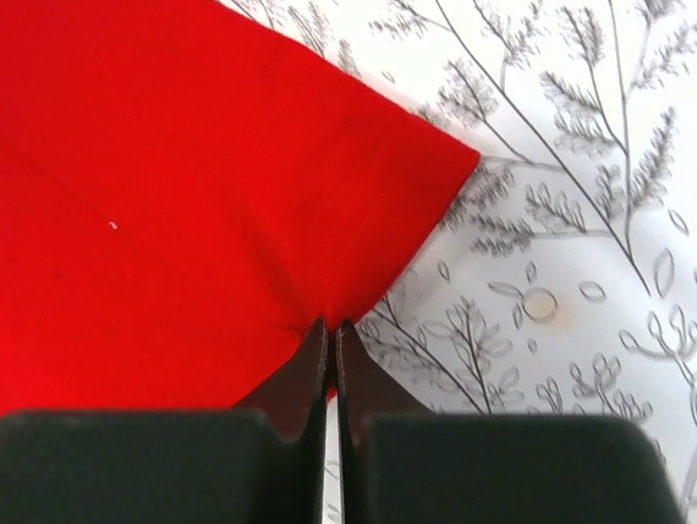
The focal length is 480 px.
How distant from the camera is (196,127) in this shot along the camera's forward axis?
0.493 feet

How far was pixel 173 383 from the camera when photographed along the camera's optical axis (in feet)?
0.54

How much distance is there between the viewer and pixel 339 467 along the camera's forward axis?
0.05 meters

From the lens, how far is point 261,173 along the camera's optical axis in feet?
0.48

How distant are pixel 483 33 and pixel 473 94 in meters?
0.02

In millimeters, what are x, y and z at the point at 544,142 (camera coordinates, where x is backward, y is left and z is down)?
(-128, -52, -32)

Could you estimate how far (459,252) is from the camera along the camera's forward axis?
0.456 ft

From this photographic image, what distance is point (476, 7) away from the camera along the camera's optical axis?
0.13 m

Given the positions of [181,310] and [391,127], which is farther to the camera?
[181,310]

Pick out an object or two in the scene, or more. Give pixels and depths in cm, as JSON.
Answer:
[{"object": "puckered red hem", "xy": [350, 212], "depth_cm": 14.1}]

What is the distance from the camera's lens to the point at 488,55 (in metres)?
0.13

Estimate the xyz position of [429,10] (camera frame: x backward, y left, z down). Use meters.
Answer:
(-0.132, -0.022, -0.069)

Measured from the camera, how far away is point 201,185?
0.497ft

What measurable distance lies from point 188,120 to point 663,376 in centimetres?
15.5

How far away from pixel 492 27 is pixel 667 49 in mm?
42

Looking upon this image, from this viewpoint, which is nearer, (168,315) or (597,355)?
(597,355)

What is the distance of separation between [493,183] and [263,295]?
0.250 feet
